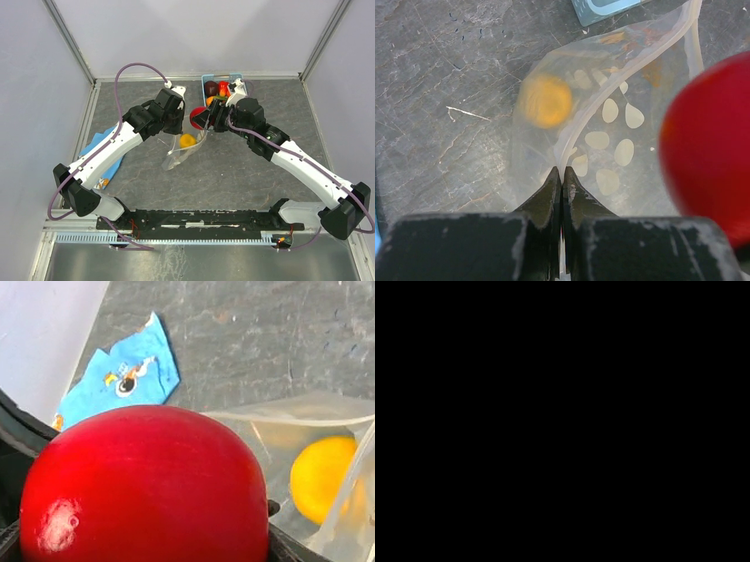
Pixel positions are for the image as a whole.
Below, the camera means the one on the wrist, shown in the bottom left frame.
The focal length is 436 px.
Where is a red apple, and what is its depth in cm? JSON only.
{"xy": [128, 504], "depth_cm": 9.8}
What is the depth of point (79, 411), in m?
0.68
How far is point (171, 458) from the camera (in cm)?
10.1
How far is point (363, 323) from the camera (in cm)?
40.9
